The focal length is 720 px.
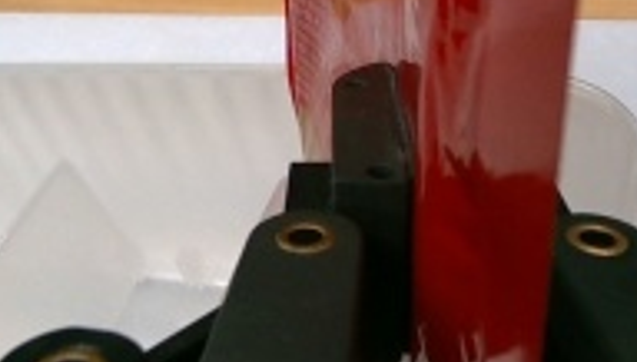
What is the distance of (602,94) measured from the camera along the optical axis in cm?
15.8

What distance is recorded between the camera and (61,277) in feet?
0.78

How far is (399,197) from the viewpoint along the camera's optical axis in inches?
3.28

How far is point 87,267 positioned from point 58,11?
260 millimetres

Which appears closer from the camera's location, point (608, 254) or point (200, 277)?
point (608, 254)

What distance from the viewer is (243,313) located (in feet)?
0.21

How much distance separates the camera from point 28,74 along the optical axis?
0.22 meters

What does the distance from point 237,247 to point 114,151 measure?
0.172 ft

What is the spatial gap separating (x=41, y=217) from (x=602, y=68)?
228mm

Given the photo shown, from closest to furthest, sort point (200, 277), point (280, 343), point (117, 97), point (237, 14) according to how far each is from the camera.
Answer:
point (280, 343), point (117, 97), point (200, 277), point (237, 14)

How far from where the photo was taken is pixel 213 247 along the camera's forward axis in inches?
10.14

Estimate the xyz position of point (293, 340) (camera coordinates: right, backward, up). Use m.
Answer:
(-0.002, -0.062, -0.013)

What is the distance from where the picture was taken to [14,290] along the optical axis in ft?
0.72

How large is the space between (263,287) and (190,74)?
14.3 centimetres

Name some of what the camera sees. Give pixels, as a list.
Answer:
- red packet (472,31)

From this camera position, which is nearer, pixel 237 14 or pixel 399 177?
pixel 399 177

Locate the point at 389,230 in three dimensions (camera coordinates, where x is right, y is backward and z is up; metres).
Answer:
(0.008, -0.084, -0.006)

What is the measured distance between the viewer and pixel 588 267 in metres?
0.07
